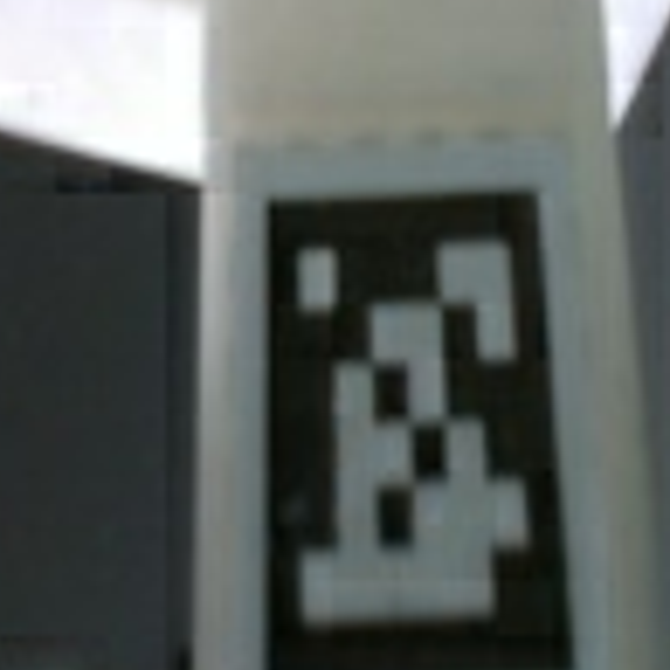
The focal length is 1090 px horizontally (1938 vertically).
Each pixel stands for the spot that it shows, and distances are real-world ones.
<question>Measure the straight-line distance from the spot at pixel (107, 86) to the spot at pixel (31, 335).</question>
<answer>About 0.092 metres</answer>
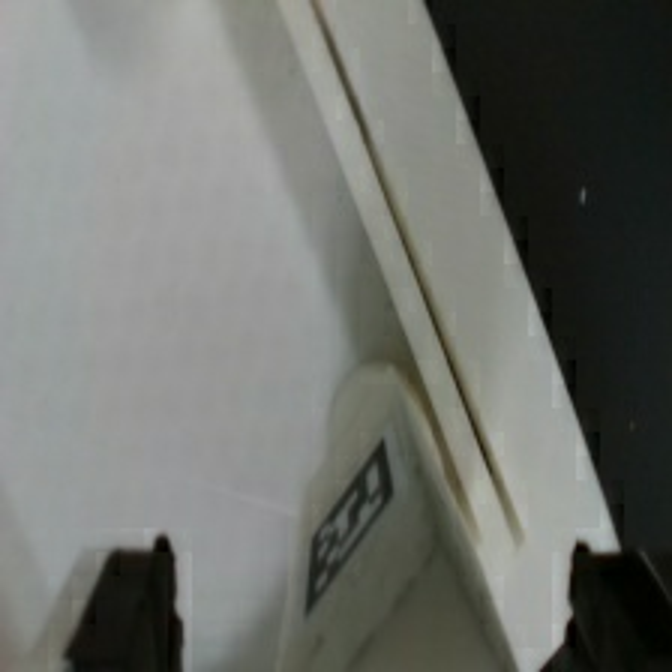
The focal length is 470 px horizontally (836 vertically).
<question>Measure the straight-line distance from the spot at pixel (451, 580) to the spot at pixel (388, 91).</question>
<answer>About 0.074 metres</answer>
